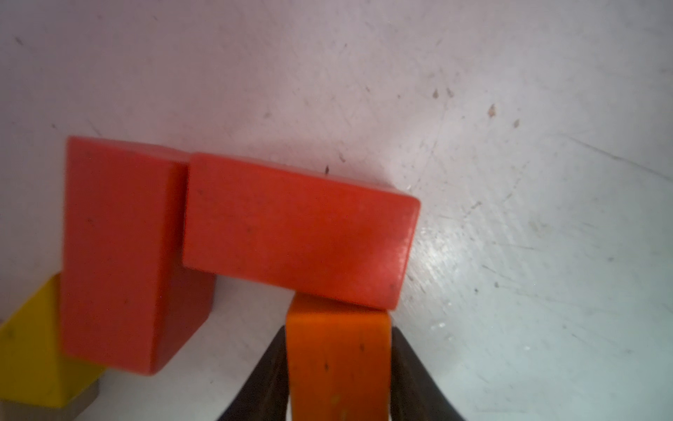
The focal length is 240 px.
the small orange wooden brick camera distance (mm) = 65
